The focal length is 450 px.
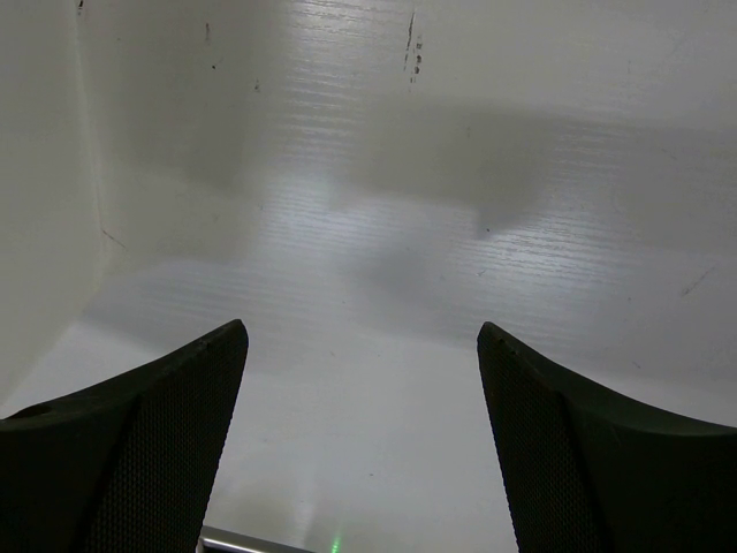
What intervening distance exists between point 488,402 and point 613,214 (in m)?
0.082

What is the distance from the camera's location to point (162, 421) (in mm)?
92

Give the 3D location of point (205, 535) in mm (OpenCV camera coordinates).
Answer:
(-133, 201, 343)

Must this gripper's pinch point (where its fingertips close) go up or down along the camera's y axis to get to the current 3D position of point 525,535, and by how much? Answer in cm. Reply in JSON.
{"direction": "down", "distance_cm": 3.9}

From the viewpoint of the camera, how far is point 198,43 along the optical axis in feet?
0.513

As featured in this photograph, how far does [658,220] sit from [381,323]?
0.116 m

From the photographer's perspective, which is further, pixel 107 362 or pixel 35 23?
pixel 107 362

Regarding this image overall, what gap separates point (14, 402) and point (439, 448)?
28.2 cm

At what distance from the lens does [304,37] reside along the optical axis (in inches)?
5.87

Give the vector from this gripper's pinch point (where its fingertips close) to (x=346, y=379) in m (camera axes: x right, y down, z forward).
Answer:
(-0.011, 0.035, 0.079)

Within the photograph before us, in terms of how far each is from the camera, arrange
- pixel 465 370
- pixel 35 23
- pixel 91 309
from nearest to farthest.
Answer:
1. pixel 35 23
2. pixel 465 370
3. pixel 91 309

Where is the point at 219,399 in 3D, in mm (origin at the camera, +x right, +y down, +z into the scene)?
(-44, 34, 123)

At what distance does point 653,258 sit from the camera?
0.165m

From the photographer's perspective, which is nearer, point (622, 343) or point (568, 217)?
point (568, 217)

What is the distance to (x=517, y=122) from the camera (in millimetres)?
150

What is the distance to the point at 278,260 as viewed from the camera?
7.81 inches

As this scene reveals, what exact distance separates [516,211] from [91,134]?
17.2cm

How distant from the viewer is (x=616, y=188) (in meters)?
0.155

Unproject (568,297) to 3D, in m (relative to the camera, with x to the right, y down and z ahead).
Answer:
(0.076, 0.010, 0.181)

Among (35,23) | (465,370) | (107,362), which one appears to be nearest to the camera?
(35,23)

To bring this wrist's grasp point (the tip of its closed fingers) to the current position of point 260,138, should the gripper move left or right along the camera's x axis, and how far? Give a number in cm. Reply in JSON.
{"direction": "left", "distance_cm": 3.9}

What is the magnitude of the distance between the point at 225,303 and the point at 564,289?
0.502 ft

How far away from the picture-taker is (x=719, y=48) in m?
0.130

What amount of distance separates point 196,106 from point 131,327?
0.131 m

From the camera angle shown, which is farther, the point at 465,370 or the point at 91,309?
the point at 91,309

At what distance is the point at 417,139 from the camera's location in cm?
16.0

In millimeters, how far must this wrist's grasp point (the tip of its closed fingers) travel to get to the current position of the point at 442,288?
54
